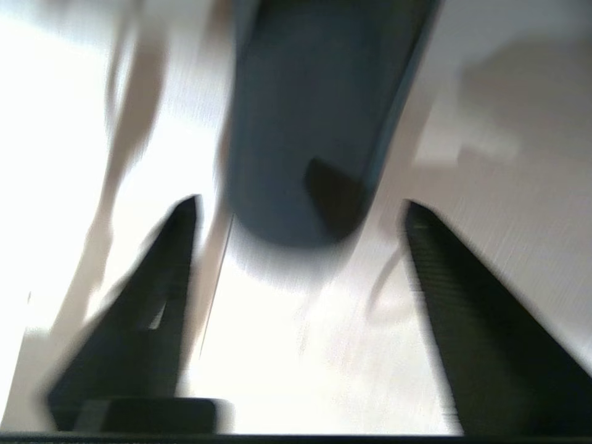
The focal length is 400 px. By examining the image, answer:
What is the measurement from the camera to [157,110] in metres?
0.290

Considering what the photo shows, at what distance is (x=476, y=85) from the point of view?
253mm

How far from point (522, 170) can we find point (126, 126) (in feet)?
0.919

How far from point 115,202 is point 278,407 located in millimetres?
220

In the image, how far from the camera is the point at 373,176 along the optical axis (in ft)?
0.885

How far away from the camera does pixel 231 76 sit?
27.6 centimetres

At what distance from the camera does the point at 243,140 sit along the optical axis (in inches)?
11.23

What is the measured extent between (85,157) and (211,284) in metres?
0.144

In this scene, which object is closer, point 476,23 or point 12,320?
point 476,23

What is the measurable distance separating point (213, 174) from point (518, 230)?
0.216 m

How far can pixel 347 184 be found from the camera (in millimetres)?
269

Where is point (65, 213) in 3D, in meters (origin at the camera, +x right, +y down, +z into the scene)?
(-0.195, -0.007, 0.323)

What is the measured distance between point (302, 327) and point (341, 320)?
0.103 feet

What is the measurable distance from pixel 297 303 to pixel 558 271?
0.182 metres

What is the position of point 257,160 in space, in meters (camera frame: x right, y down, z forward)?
(-0.028, -0.044, 0.282)

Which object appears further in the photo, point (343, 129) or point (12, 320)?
point (12, 320)

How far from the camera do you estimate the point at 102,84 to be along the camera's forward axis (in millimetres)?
291

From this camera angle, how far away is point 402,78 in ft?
0.843

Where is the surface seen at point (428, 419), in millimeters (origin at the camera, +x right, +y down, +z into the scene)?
(104, 156, 318)

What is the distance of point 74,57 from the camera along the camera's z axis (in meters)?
0.289
